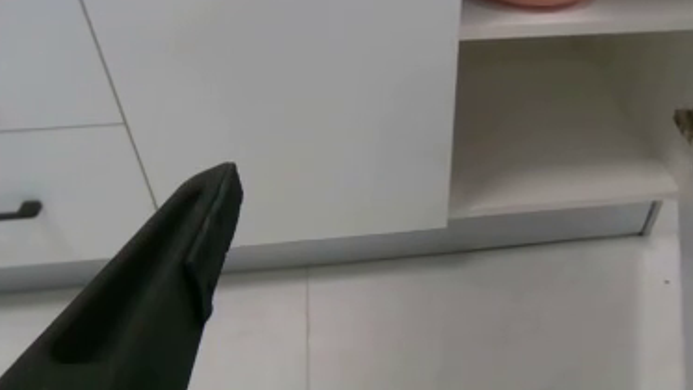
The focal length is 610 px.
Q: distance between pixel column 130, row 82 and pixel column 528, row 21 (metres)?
Roughly 0.46 metres in a straight line.
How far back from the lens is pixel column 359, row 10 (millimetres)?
About 663 millimetres.
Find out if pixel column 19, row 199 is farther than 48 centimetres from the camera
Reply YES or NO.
YES
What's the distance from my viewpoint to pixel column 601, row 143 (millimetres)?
Maybe 938 millimetres.
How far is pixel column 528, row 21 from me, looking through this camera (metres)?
Maybe 0.71 metres.
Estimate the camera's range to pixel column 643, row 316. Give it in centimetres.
Maybe 83 centimetres.
